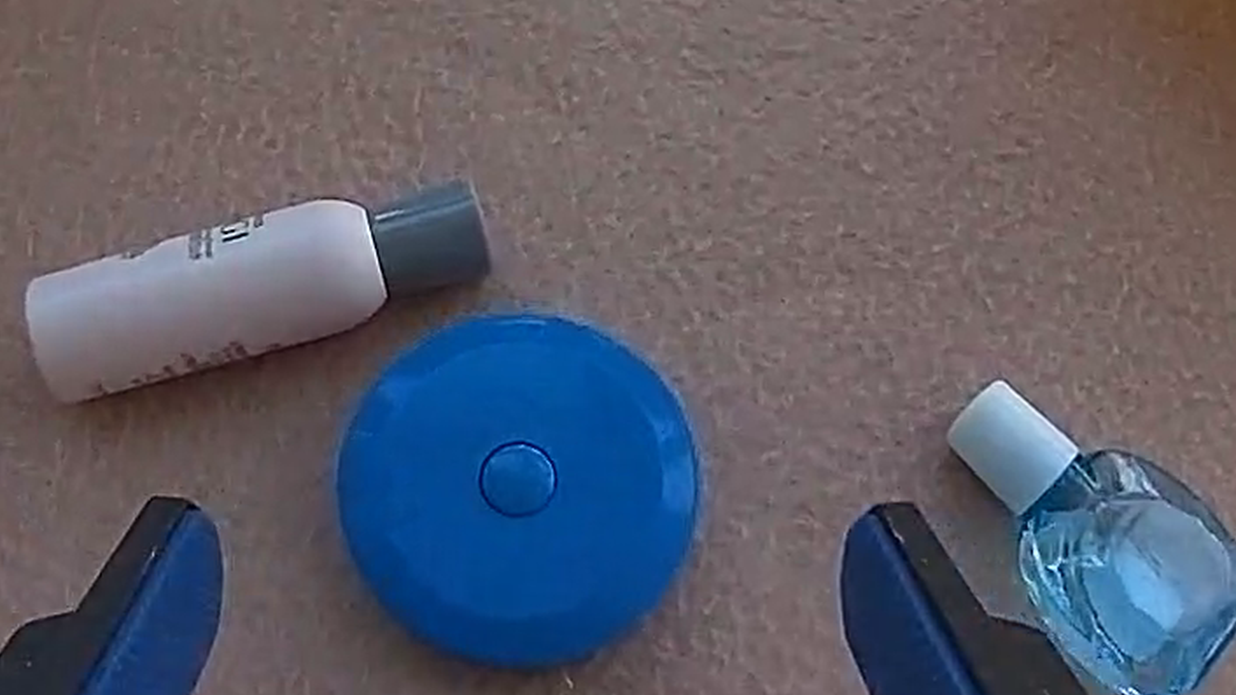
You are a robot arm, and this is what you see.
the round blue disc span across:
4.9 cm
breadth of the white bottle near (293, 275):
2.0 cm
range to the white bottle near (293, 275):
15.4 cm
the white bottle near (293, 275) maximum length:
7.0 cm
